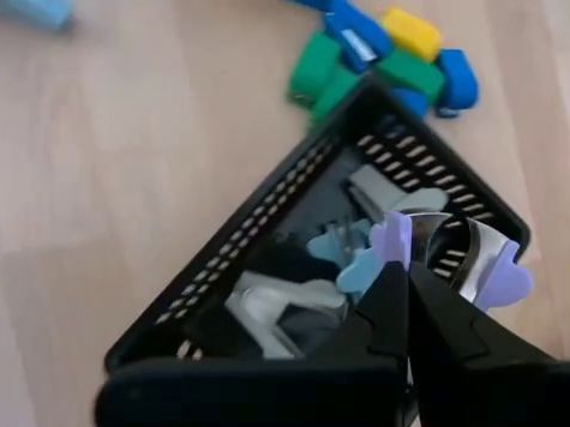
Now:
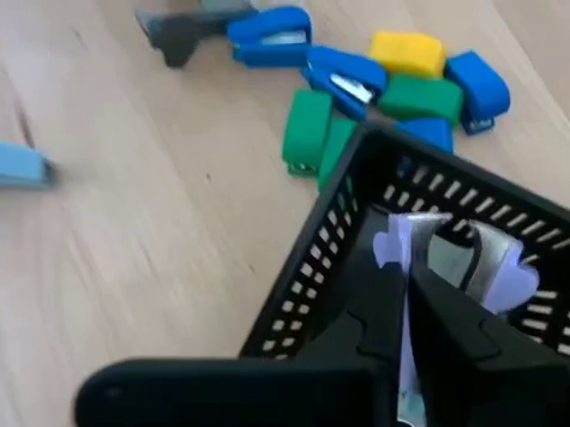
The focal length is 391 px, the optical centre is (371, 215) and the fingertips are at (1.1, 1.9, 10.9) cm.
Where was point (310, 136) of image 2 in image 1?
[316, 74]
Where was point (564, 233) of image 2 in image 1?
[487, 210]
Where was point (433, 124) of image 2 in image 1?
[416, 98]
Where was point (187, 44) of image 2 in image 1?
out of view
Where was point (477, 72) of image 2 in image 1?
[459, 69]
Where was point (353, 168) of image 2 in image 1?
[347, 113]
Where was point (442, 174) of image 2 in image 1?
[413, 137]
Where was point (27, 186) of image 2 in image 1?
[42, 24]
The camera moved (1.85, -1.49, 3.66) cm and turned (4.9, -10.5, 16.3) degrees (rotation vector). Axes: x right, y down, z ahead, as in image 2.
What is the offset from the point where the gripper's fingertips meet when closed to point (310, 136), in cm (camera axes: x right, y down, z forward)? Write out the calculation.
Same point in image 1: (316, 74)
Lens distortion: small
Corrected for the turn = (316, 74) rotated by (-4.9, 10.5, -16.3) degrees = (356, 123)
Shift in x = 356 - 310 = 46 px
Pixels from centre = 356 - 371 = -15 px
Depth = (focal length * move right - pixels from centre * move ahead) / shift = (391 * 1.85 - (-15) * 3.66) / 46 = (723.35 - (-54.9)) / 46 = 778.25 / 46 = 16.9 cm
Right of the camera = (x - centre x) * depth / focal length = (310 - 371) * 16.9 / 391 = -2.6 cm
Down from the camera = (y - centre y) * depth / focal length = (136 - 215) * 16.9 / 391 = -3.4 cm
From the fingertips = (right, down, depth) - fingertips = (-2.6, -3.4, 16.9) - (1.1, 1.9, 10.9) = (-3.7, -5.3, 6.0) cm
Is that point where the fingertips would close? no
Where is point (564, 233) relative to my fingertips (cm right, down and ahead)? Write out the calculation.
Same point in image 1: (487, 210)
Lens distortion: small
Corrected for the turn = (487, 210) rotated by (-4.9, 10.5, -16.3) degrees = (567, 199)
Shift in y = 199 - 233 = -34 px
Pixels from centre = 199 - 215 = -16 px
Depth = (focal length * move down - pixels from centre * move ahead) / shift = (391 * (-1.49) - (-16) * 3.66) / (-34) = (-582.59 - (-58.56)) / (-34) = -524.03 / (-34) = 15.4 cm
Right of the camera = (x - centre x) * depth / focal length = (564 - 371) * 15.4 / 391 = 7.6 cm
Down from the camera = (y - centre y) * depth / focal length = (233 - 215) * 15.4 / 391 = 0.7 cm
From the fingertips = (right, down, depth) - fingertips = (7.6, 0.7, 15.4) - (1.1, 1.9, 10.9) = (6.5, -1.2, 4.5) cm
Is that point where the fingertips would close? no
